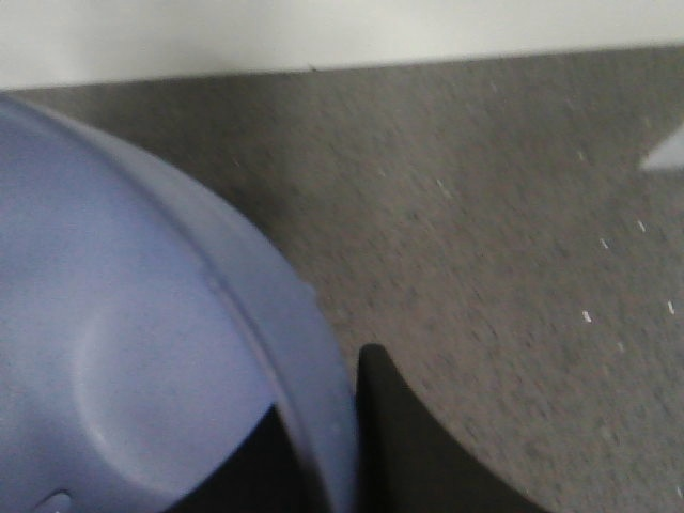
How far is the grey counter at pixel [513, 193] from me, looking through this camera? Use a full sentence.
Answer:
The distance between the lens and the grey counter at pixel [513, 193] is 38.5 cm.
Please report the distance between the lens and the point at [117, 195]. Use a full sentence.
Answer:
From where the picture was taken, the point at [117, 195] is about 13.8 cm away.
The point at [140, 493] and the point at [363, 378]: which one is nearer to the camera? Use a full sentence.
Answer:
When the point at [140, 493] and the point at [363, 378] are compared by distance to the camera, the closer is the point at [363, 378].
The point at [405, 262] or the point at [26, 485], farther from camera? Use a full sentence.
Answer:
Between the point at [405, 262] and the point at [26, 485], the more distant from the lens is the point at [405, 262].
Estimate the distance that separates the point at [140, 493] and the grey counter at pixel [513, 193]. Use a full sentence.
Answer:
The distance from the point at [140, 493] to the grey counter at pixel [513, 193] is 31.5 cm.
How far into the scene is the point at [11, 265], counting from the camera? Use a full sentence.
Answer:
The point at [11, 265] sits 15.1 cm from the camera.
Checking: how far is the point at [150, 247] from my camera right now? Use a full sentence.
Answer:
In this image, the depth of the point at [150, 247] is roughly 14.5 cm.
